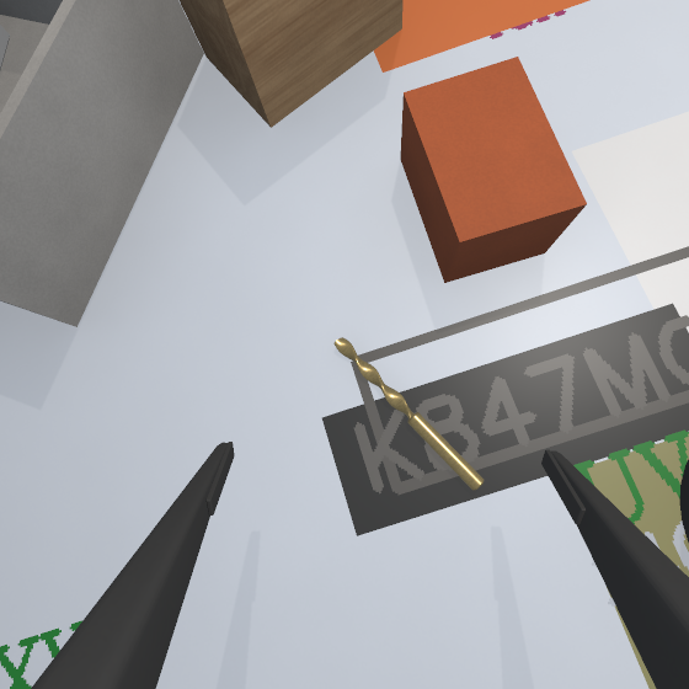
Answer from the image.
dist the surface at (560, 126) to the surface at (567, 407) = 101 mm
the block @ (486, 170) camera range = 116 mm
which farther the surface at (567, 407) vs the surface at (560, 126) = the surface at (560, 126)
